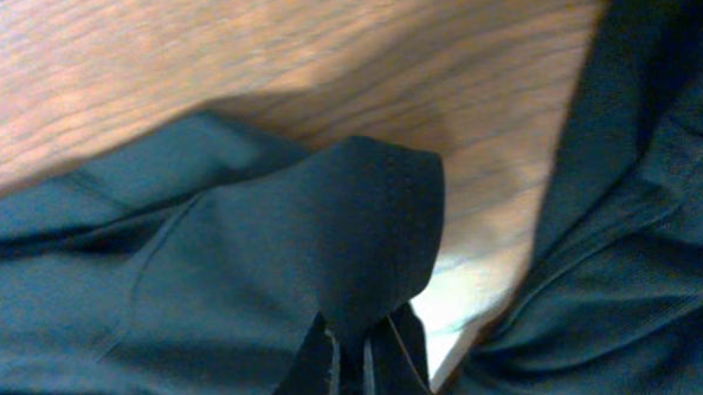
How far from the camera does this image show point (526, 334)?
139mm

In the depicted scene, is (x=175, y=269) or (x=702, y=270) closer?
(x=702, y=270)

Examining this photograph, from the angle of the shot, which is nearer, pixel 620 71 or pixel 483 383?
pixel 620 71

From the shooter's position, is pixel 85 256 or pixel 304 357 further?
pixel 85 256

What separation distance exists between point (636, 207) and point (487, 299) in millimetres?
62

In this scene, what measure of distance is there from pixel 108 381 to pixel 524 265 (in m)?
0.23

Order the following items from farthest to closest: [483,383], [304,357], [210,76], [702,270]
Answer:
[210,76]
[483,383]
[702,270]
[304,357]

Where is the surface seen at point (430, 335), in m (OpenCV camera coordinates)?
(0.034, 0.059, 0.164)

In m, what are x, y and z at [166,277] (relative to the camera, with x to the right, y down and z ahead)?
(-0.091, 0.039, 0.189)

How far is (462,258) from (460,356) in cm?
4.4

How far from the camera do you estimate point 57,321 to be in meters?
0.21

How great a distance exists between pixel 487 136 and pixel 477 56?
2.9 cm

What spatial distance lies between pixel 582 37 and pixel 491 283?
9.3 centimetres

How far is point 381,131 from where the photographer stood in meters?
0.15

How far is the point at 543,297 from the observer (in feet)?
0.44

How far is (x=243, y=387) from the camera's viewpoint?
0.19 metres

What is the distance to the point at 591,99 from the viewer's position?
125 millimetres

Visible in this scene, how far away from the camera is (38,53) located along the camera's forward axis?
18.8 cm

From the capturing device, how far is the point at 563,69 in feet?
0.42

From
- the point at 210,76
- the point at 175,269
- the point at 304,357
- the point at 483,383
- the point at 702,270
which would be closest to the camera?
the point at 304,357

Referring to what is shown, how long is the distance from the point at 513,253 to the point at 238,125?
0.405 feet

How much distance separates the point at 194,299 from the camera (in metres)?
0.19

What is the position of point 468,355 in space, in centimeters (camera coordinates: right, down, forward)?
(4.7, 6.4, 15.5)
